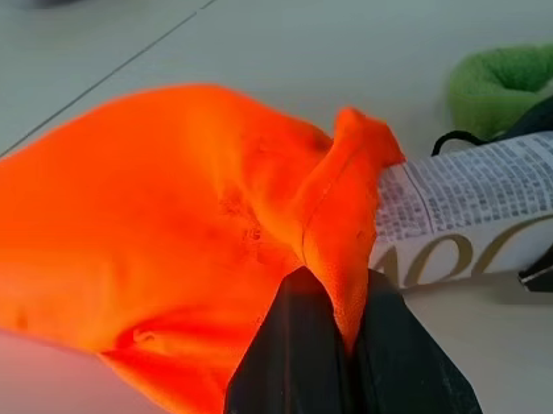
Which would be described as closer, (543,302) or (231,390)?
(231,390)

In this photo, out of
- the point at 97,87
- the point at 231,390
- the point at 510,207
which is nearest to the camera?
the point at 231,390

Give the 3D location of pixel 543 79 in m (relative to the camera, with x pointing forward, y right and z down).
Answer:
(0.220, 0.111, -0.053)

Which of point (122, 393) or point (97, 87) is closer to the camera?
point (122, 393)

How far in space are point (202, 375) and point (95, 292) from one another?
0.047 metres

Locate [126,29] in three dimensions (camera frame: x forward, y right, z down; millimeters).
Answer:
(388, -109, -129)

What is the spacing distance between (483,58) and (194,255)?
0.155m

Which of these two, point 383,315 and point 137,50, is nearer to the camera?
point 383,315

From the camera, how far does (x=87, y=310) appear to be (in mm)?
161

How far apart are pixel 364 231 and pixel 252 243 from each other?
59 mm

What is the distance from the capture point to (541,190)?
0.443ft

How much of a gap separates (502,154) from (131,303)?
0.376 feet

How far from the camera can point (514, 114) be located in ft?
0.654

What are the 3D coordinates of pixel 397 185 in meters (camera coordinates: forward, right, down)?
(0.143, 0.033, -0.006)

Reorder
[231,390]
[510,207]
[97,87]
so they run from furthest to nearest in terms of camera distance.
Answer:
[97,87] > [510,207] > [231,390]

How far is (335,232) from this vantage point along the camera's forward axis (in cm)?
8.3

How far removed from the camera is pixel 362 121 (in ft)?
0.479

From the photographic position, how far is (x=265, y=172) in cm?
13.8

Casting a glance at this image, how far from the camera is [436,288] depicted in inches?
6.45

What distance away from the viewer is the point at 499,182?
138mm

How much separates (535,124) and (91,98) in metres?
0.244

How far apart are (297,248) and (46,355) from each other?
0.120m

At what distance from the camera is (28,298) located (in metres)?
0.172
